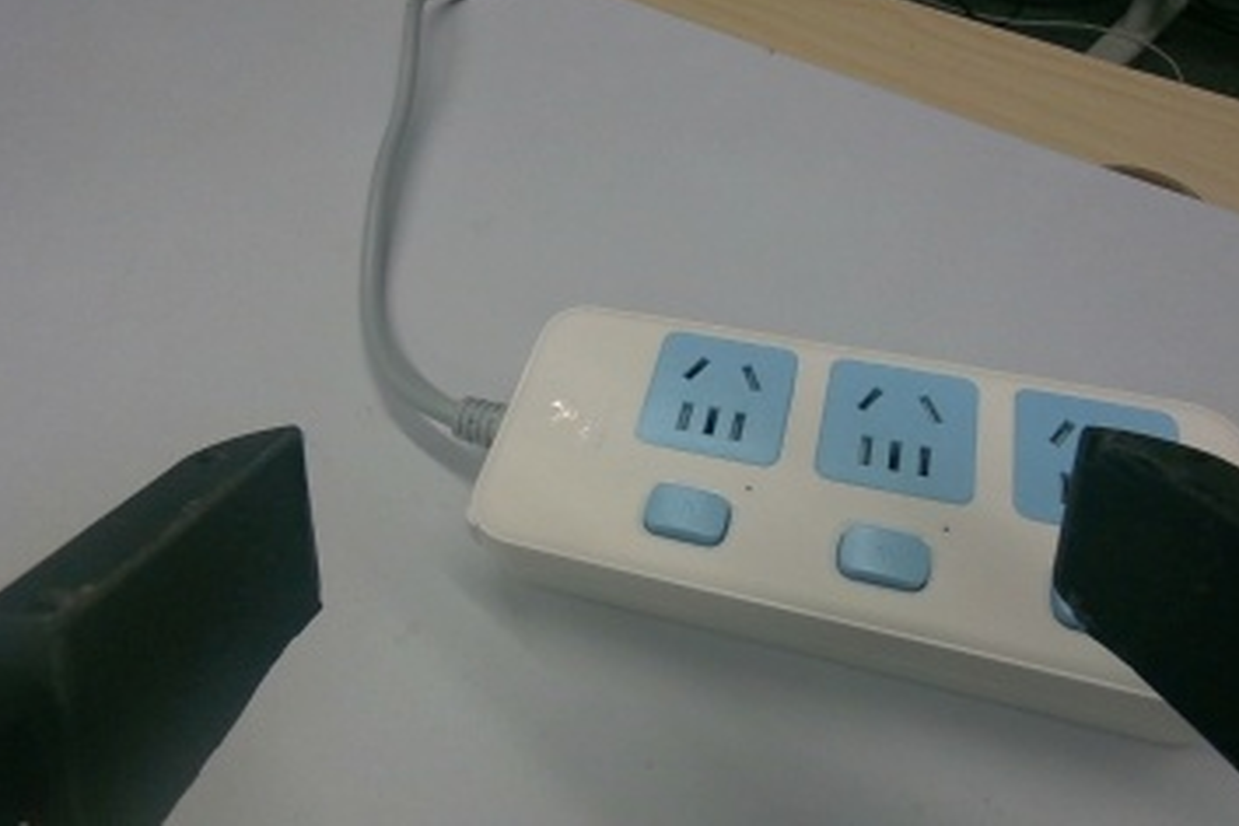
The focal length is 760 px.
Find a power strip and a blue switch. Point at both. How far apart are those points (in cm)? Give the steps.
Power strip: at (820, 495), depth ≈ 16.8 cm
Blue switch: at (687, 509), depth ≈ 16.7 cm
Offset across the image ≈ 3.0 cm
Depth offset = 16.8 − 16.7 = 0.1 cm
Straight-line distance = √(offset across the image² + depth offset²) = √(3.0² + 0.1²) = 3.0 cm
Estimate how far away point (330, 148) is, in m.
0.30
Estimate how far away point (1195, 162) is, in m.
0.27
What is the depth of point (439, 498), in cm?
21.0
